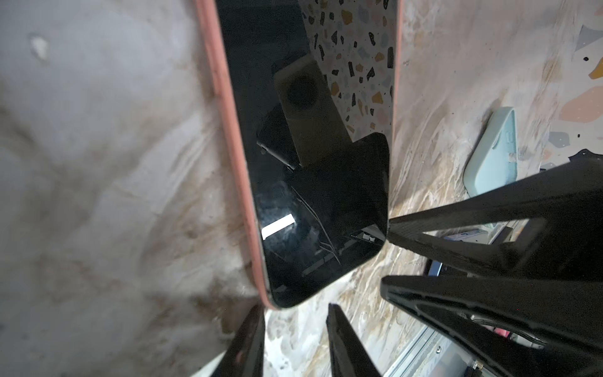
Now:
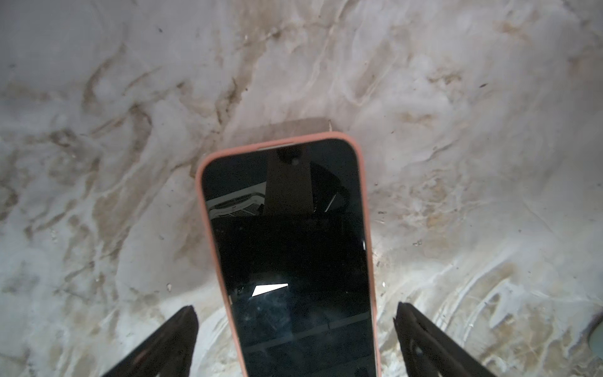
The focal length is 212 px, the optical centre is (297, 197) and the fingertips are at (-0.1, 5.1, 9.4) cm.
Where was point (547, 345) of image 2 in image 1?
[450, 179]
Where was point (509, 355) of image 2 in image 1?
[435, 189]
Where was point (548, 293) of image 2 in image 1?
[456, 134]
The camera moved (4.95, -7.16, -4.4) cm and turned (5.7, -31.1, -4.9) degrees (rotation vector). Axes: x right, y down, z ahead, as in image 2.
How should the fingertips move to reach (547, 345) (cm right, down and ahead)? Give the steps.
Match in image 1: (450, 179)
Lens distortion: small
With the camera's turn undone = (450, 179) rotated by (-5.7, 31.1, 4.9) degrees = (795, 229)
Shift in x = 795 - 547 = 248 px
Pixels from centre = 795 - 297 = 498 px
Depth = (focal length · move right - pixels from centre · move ahead) / shift = (212 · 4.95 - 498 · (-4.4)) / 248 = (1049.4 - (-2191.2)) / 248 = 3240.6 / 248 = 13.1 cm
Right of the camera ≈ 15.5 cm
Down from the camera ≈ 8.5 cm
Offset = (right, down, depth) - fingertips = (15.5, 8.5, 13.1) - (-0.1, 5.1, 9.4) = (15.6, 3.4, 3.7) cm
Would the fingertips close on that exact spot? no
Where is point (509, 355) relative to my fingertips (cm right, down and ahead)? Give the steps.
Match in image 1: (435, 189)
Lens distortion: small
With the camera's turn undone = (435, 189) rotated by (-5.7, 31.1, 4.9) degrees = (736, 244)
Shift in x = 736 - 509 = 227 px
Pixels from centre = 736 - 297 = 439 px
Depth = (focal length · move right - pixels from centre · move ahead) / shift = (212 · 4.95 - 439 · (-4.4)) / 227 = (1049.4 - (-1931.6)) / 227 = 2981 / 227 = 13.1 cm
Right of the camera ≈ 13.2 cm
Down from the camera ≈ 9.1 cm
Offset = (right, down, depth) - fingertips = (13.2, 9.1, 13.1) - (-0.1, 5.1, 9.4) = (13.3, 4.0, 3.7) cm
Would the fingertips close on that exact spot? no
